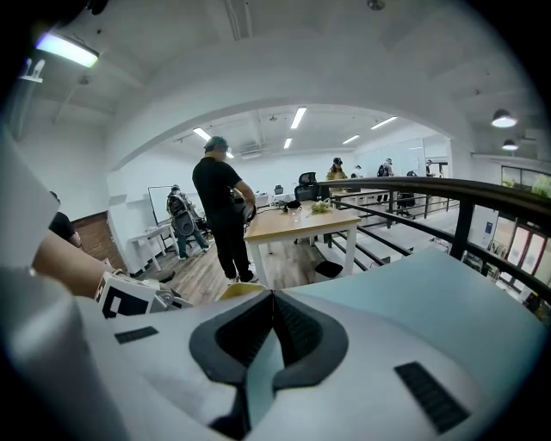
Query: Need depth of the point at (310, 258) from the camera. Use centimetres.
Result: 185 cm.
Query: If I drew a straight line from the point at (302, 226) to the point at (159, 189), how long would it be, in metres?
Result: 3.86 m.
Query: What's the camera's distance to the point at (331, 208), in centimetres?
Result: 119 cm.
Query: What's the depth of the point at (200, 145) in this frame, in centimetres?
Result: 369 cm.
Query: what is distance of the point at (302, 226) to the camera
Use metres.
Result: 0.85 m.
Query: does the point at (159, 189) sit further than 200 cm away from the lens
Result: Yes.
